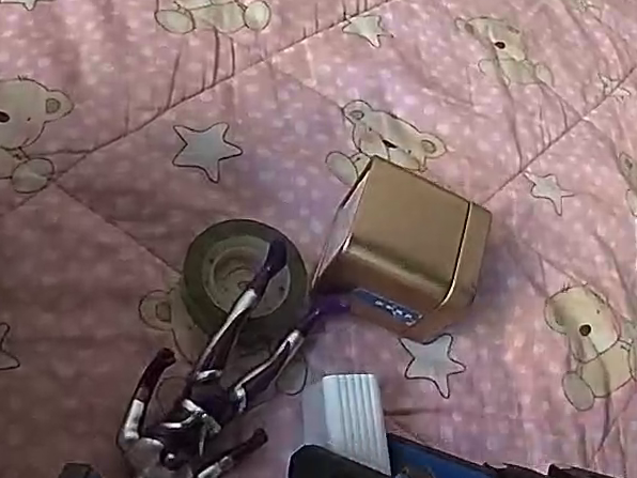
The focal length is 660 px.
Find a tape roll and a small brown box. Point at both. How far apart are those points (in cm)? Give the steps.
Tape roll: at (219, 262), depth ≈ 24.7 cm
Small brown box: at (403, 252), depth ≈ 22.3 cm
Difference across the image ≈ 6.4 cm
Depth difference = 24.7 − 22.3 = 2.4 cm
Distance = √(difference across the image² + depth difference²) = √(6.4² + 2.4²) = 6.8 cm
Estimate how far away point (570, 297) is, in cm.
28.6
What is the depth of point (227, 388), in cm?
22.4
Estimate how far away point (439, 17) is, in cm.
34.1
